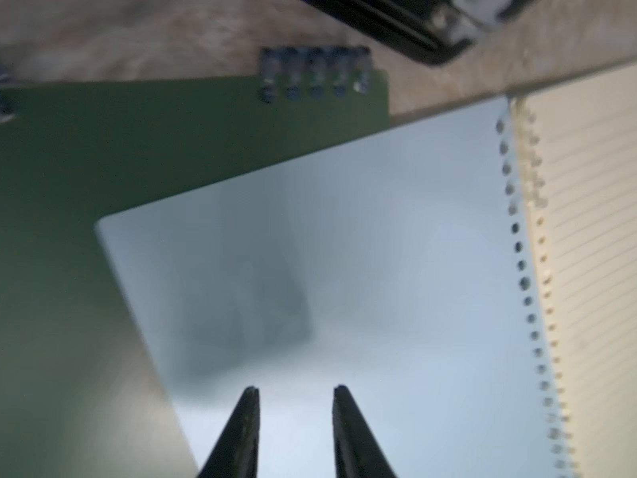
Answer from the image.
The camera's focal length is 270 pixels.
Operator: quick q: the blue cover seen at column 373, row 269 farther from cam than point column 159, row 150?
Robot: Yes.
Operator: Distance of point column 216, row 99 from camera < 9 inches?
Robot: Yes.
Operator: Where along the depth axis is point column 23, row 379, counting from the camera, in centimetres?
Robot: 8.3
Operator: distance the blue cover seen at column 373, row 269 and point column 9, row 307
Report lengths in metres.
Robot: 0.134
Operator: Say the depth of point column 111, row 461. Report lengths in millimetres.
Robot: 93
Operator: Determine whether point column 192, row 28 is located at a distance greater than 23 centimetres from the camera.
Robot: No.
